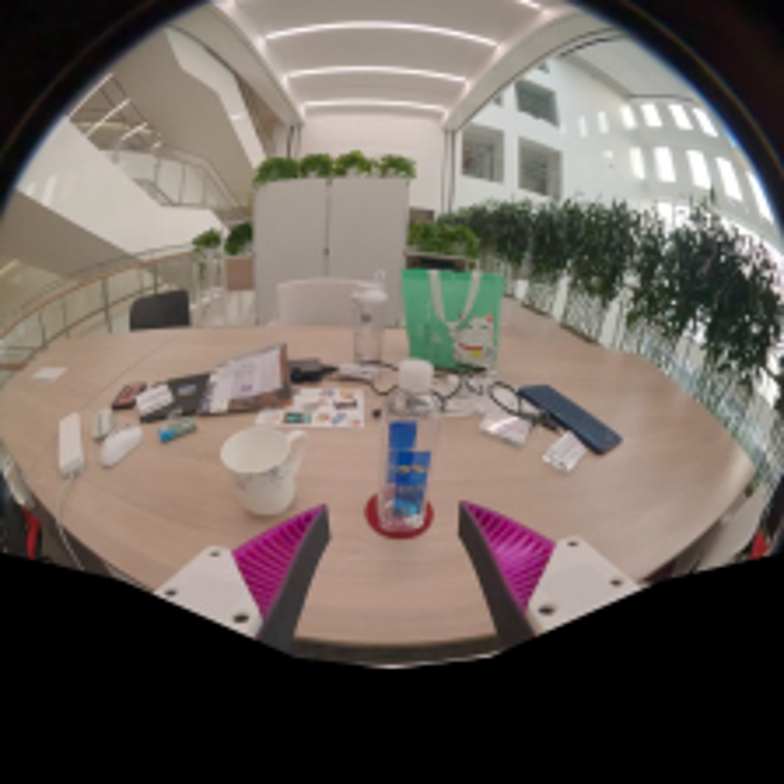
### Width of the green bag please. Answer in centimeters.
I'd estimate 23.7cm.

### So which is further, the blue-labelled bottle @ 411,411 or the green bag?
the green bag

